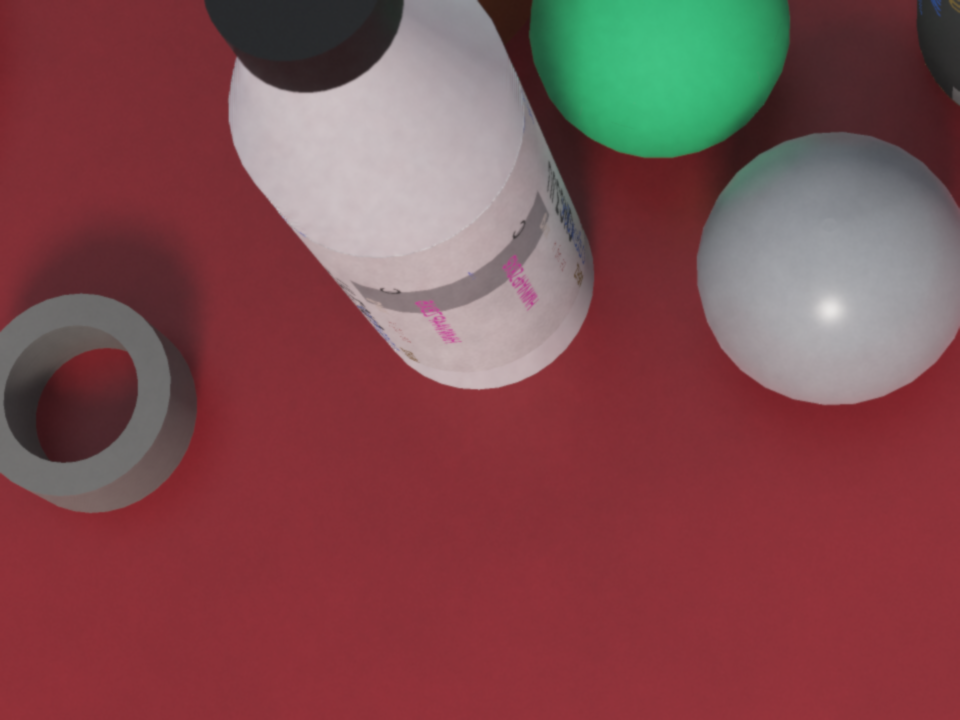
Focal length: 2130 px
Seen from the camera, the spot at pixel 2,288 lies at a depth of 20.1 inches.
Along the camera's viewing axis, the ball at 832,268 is 16.4 inches out.
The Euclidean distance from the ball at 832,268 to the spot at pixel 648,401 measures 2.8 inches.
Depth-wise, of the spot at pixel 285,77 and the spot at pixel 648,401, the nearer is the spot at pixel 285,77.
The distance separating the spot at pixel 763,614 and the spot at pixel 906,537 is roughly 1.4 inches.
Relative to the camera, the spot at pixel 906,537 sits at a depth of 17.9 inches.
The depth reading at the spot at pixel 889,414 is 18.2 inches.
